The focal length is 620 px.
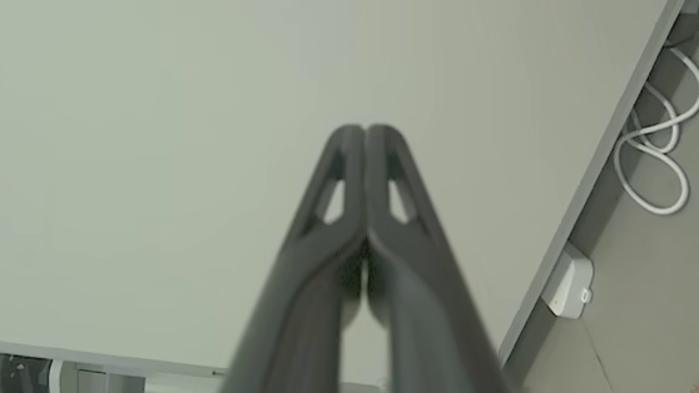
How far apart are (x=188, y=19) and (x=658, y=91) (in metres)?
0.591

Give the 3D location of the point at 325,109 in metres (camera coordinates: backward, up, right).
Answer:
(-0.707, 0.102, -0.030)

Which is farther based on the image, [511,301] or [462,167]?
[511,301]

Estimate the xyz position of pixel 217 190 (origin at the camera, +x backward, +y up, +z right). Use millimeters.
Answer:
(-767, 8, -164)

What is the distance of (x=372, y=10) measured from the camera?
2.094ft

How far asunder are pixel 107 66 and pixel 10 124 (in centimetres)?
14.0

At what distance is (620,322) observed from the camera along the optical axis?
0.808 metres

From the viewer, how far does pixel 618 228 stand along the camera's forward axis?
832mm

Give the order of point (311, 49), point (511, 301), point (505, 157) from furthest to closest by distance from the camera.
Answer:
1. point (511, 301)
2. point (505, 157)
3. point (311, 49)

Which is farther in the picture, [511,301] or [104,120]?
[511,301]

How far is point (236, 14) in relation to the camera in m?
0.634

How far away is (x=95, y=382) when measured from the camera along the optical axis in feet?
3.797

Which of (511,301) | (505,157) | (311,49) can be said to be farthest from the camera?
(511,301)

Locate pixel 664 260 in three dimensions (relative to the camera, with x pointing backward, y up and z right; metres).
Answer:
(-0.736, -0.078, 0.378)

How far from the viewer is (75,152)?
726 millimetres

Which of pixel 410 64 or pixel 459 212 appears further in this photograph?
pixel 459 212

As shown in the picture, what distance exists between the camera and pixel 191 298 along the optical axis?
2.862 ft

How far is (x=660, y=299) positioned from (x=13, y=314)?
845mm

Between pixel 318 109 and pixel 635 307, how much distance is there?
47.0 cm

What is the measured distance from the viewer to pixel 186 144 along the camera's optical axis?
0.726m

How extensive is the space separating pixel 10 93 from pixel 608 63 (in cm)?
68.0

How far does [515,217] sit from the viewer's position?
822mm

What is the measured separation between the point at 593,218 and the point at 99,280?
69.5cm
